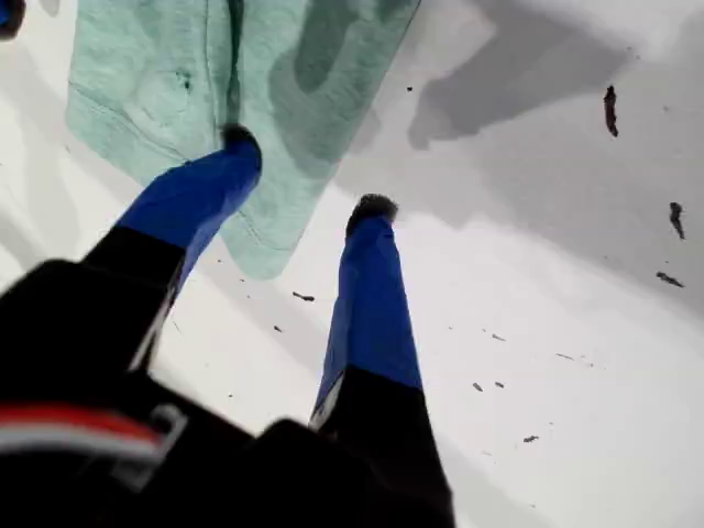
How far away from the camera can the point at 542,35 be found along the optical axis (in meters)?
0.13

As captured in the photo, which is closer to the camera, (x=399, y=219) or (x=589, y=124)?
(x=589, y=124)

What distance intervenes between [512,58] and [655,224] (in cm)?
5.5

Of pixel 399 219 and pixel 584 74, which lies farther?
pixel 399 219

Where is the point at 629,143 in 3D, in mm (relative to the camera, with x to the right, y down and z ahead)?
(67, -29, 130)

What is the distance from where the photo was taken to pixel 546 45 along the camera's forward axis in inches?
5.07

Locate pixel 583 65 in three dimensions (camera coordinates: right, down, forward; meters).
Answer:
(0.055, -0.046, 0.126)

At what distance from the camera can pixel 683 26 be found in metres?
0.11

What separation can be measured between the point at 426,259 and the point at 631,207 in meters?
0.07

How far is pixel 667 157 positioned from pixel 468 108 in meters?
0.05

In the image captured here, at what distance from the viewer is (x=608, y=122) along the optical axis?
0.13 meters

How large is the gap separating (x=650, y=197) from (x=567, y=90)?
33 millimetres

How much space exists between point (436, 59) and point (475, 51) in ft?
0.04

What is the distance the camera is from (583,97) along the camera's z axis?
130 millimetres

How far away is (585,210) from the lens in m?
0.14

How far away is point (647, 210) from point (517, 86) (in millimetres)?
45

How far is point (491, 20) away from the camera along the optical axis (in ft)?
0.43

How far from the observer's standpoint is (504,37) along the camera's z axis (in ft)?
0.44

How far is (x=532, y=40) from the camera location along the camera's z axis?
130mm

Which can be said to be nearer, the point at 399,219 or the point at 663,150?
the point at 663,150

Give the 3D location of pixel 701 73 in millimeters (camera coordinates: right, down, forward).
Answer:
(74, -40, 114)
